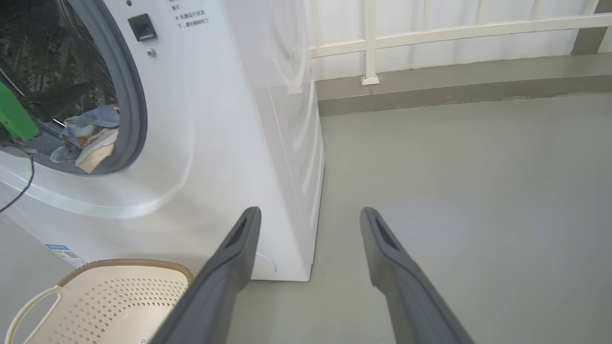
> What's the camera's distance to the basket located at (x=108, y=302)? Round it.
approximately 45 cm
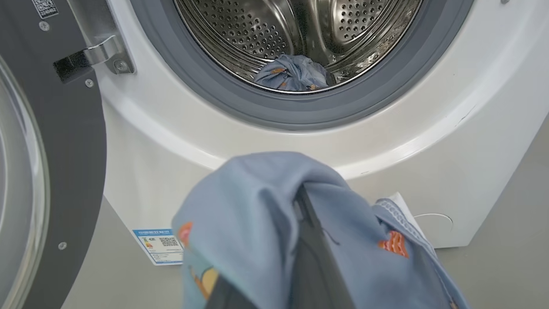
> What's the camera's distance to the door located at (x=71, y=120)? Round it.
approximately 23 cm
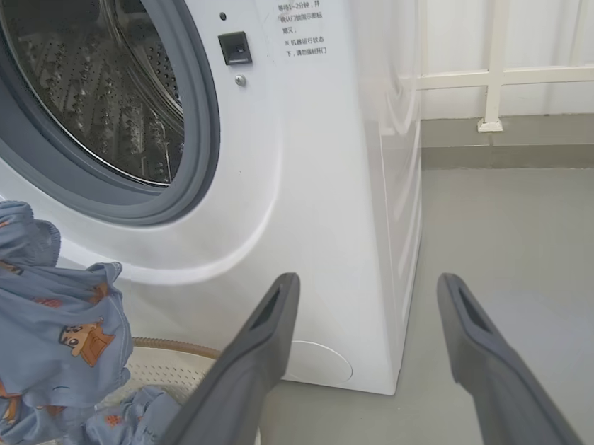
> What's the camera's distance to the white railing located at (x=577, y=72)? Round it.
approximately 73 cm
